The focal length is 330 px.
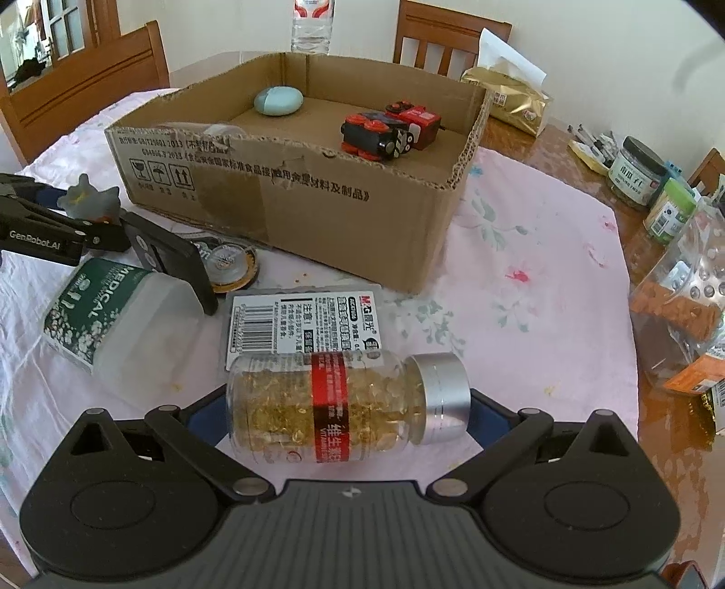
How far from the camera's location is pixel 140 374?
0.124 metres

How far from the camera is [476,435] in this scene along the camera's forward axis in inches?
4.35

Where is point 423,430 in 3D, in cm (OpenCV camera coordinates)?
(2.5, 4.1, 11.0)

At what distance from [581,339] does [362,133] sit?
216 millimetres

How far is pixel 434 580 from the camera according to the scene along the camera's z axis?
0.034 metres

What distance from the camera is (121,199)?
0.785 feet

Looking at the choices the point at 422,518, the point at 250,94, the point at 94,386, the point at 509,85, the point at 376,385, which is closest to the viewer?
the point at 422,518

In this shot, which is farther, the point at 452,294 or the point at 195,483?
the point at 452,294

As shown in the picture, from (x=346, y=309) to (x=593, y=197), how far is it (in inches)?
12.96

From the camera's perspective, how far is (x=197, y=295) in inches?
6.52

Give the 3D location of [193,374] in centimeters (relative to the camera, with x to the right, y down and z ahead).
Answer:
(-8.2, 3.3, 16.0)

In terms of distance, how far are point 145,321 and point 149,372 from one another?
0.026m

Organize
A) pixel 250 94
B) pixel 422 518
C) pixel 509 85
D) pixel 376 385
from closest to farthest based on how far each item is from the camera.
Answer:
pixel 422 518 → pixel 376 385 → pixel 250 94 → pixel 509 85

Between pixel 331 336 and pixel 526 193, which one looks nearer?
pixel 331 336

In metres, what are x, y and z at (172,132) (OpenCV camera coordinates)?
(-0.104, -0.104, 0.157)

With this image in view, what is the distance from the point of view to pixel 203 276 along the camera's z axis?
0.159 m

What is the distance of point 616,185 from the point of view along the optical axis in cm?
31.4

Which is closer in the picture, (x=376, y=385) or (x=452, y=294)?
(x=376, y=385)

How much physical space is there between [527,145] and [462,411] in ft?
1.294

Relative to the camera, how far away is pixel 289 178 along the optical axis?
0.514 ft

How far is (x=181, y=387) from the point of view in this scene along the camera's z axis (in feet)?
0.510

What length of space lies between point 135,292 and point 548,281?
10.07 inches

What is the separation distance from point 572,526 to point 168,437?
0.285 feet
